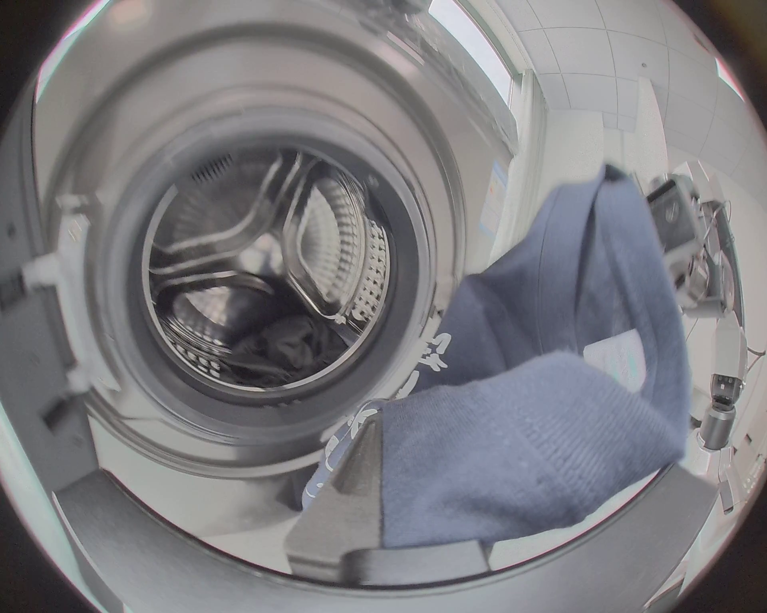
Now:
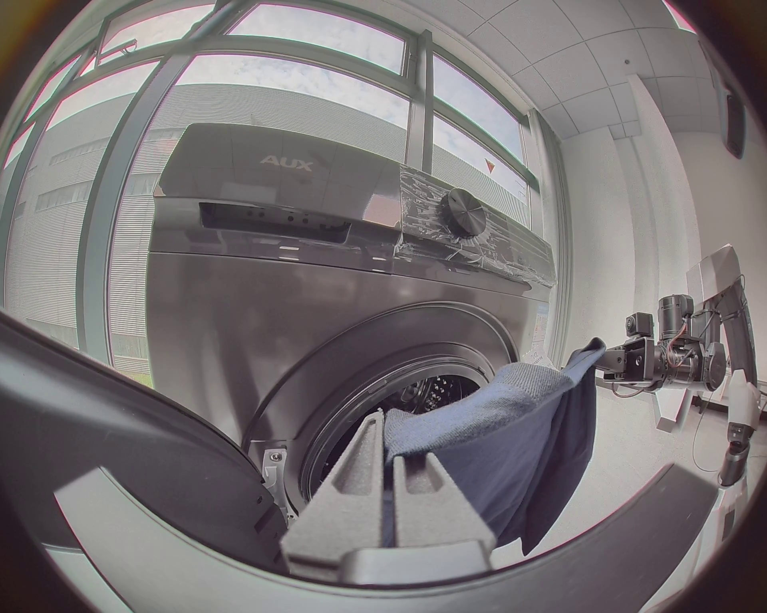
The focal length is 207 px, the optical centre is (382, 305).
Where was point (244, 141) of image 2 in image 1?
out of view
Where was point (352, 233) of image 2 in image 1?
out of view
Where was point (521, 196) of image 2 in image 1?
hidden
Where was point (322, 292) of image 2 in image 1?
out of view
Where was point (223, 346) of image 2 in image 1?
out of view
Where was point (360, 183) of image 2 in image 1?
out of view
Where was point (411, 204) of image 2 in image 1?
out of view
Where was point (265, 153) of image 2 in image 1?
out of view
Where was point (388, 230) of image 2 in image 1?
out of view
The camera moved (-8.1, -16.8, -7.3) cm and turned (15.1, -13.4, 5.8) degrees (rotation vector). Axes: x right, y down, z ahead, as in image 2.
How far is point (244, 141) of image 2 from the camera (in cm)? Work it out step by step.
Match in image 1: out of view, so can't triangulate
Estimated depth ≈ 12.4 cm
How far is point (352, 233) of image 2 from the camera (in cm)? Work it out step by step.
Match in image 1: out of view, so can't triangulate
Estimated depth ≈ 17.0 cm
